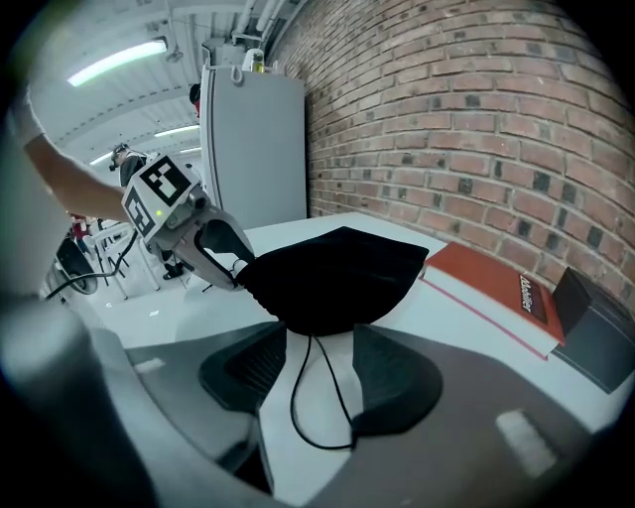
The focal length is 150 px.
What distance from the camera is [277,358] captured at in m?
0.09

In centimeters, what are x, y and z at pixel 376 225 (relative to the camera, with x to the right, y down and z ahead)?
(18.9, -8.8, 48.8)

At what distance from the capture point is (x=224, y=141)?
0.54m

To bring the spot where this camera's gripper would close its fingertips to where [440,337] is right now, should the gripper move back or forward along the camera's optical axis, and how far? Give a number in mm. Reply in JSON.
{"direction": "forward", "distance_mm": 23}

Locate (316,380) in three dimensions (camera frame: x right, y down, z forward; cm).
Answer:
(-0.4, 11.3, 10.7)

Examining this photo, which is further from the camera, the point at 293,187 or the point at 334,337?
the point at 293,187

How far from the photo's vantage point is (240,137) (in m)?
0.57

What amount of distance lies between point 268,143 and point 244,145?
0.401 ft

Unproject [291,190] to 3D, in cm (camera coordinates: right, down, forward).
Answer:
(-17.3, -36.0, 82.9)

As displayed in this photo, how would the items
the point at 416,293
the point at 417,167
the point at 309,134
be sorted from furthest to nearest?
the point at 309,134 → the point at 417,167 → the point at 416,293

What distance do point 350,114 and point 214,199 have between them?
74.0 cm

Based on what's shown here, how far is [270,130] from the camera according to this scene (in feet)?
2.04

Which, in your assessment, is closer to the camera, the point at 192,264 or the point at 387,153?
the point at 192,264

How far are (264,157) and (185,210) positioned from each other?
69.0 cm

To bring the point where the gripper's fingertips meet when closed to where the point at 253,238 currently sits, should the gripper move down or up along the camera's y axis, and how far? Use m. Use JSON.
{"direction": "up", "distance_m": 0.090}

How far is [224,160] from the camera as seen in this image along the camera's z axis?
575mm

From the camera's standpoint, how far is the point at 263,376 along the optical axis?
69 millimetres

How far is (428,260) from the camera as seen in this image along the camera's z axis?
0.719 feet

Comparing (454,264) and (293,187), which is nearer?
(454,264)

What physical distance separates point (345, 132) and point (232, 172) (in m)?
0.56

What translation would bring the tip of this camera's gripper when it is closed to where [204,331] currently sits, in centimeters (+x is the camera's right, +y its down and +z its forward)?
(-13.3, 4.4, 3.6)

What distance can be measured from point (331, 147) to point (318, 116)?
9.26 inches

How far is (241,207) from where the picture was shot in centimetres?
71.6

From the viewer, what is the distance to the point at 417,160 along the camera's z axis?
37.0cm

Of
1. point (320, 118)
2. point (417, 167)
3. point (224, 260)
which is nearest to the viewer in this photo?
point (224, 260)

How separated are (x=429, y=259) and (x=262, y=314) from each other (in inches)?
10.64

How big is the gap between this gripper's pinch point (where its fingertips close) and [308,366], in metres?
0.06
